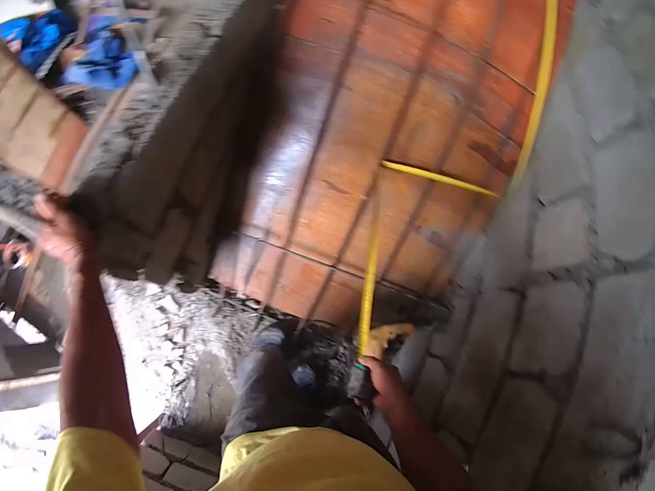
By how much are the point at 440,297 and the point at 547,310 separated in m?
0.537

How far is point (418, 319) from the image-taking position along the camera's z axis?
119.3 cm

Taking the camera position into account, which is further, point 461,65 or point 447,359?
point 447,359

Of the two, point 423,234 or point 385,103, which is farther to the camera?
point 423,234

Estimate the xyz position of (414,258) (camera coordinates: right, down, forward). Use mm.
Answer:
(304, 42, 1091)

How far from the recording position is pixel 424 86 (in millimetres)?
831

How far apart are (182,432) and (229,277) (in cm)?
86.0

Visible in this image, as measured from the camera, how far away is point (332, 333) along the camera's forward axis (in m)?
1.336

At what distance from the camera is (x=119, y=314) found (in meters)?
1.630

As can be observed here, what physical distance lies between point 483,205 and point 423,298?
1.378 feet

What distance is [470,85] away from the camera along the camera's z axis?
0.803m

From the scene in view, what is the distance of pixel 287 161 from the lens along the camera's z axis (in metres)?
1.002

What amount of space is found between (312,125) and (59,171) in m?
2.069

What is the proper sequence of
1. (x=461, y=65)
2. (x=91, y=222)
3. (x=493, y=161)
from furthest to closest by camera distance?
(x=493, y=161)
(x=461, y=65)
(x=91, y=222)

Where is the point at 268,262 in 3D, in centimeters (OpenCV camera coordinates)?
(-21.1, 6.0, 113.5)

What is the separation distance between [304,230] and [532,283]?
73.4 cm

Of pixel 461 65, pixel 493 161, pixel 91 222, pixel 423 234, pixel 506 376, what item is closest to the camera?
pixel 91 222

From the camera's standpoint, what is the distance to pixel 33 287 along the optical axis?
1.592 metres

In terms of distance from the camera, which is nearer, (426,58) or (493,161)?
(426,58)

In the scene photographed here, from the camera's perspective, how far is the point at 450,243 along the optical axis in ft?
3.396

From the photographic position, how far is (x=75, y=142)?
167.7 cm

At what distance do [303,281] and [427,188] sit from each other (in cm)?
54.8

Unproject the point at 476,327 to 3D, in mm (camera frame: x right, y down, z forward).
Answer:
(441, 231, 852)
